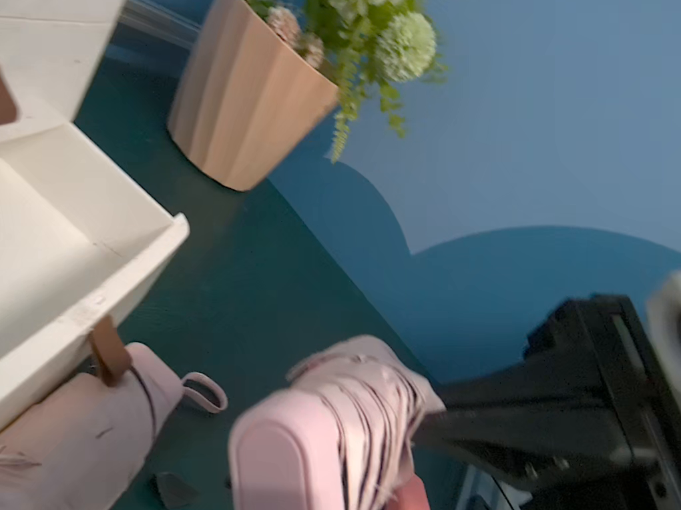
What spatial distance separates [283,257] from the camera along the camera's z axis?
0.554 m

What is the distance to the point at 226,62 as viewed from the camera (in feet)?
1.653

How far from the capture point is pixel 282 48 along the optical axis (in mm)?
493

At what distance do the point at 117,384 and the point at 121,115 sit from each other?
0.360 metres

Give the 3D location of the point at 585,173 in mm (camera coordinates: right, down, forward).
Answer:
(297, -93, 677)

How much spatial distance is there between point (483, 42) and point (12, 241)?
62.8 cm

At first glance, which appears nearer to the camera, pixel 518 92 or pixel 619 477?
pixel 619 477

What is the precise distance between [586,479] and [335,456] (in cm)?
13.6

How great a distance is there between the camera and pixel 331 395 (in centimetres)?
14.1

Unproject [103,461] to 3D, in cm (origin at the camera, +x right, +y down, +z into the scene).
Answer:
(-11.6, 9.6, 19.5)

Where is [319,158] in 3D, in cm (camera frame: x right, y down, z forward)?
(-4.1, -14.4, 75.6)

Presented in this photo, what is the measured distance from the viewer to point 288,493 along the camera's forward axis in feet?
0.384

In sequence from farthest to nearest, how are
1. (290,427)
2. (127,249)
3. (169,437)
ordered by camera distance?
(127,249) → (169,437) → (290,427)

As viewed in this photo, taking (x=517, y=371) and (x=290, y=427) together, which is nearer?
(x=290, y=427)

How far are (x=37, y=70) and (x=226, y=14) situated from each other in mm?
307

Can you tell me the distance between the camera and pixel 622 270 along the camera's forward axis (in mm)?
682

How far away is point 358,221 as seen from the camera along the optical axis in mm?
757

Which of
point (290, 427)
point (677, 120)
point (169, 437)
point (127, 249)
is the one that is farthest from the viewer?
point (677, 120)

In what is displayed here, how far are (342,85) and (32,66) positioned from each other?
1.163ft

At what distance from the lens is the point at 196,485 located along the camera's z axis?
27.1 centimetres

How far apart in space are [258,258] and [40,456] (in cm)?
34.6

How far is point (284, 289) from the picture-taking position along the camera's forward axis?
50.7 centimetres

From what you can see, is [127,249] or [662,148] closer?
[127,249]
